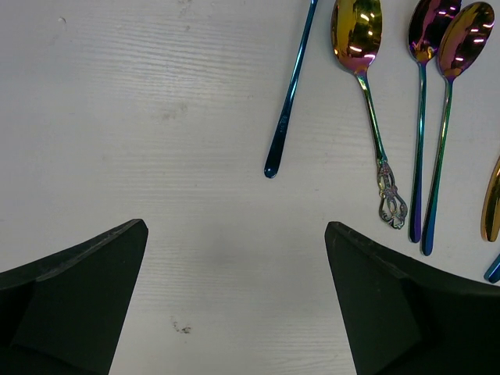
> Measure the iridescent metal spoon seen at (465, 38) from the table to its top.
2.7 cm.
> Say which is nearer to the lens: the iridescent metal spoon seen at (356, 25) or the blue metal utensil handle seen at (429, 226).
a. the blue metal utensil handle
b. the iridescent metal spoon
b.
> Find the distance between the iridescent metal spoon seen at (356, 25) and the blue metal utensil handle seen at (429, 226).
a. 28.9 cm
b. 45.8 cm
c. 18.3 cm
c.
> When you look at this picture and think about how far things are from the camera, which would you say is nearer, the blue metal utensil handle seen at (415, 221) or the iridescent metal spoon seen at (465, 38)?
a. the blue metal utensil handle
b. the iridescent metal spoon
b.
